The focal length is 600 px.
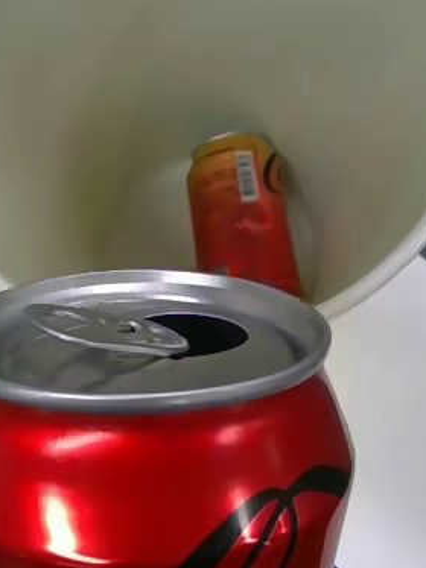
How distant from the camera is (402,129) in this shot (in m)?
0.29

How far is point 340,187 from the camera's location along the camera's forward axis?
385 millimetres

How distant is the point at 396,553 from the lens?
39.5 cm

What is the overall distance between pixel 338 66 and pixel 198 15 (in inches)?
3.09

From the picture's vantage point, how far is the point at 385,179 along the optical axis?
316 millimetres

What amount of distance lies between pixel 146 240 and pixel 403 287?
187 mm

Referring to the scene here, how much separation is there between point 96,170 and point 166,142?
0.06 metres

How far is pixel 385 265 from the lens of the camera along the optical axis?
20.1 centimetres

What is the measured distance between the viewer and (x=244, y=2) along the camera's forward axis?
324mm

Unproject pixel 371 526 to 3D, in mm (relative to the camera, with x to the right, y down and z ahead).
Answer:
(107, 164, 399)

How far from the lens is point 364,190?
0.35 metres

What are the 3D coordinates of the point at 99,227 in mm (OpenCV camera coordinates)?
(-79, -39, 418)

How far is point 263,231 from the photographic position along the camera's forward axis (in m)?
0.38

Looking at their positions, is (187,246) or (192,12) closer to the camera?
(192,12)

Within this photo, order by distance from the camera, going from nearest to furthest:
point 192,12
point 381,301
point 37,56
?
point 37,56, point 192,12, point 381,301

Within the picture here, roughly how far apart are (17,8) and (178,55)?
11.2cm

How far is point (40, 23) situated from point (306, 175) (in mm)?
202

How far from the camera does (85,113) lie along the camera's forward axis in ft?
1.16

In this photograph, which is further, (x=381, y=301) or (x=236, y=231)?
(x=381, y=301)

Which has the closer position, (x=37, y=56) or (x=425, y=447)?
(x=37, y=56)

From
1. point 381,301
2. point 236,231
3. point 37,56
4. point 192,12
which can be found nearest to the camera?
point 37,56

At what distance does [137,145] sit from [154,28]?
0.09 metres

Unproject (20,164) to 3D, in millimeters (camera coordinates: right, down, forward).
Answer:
(-98, -61, 305)
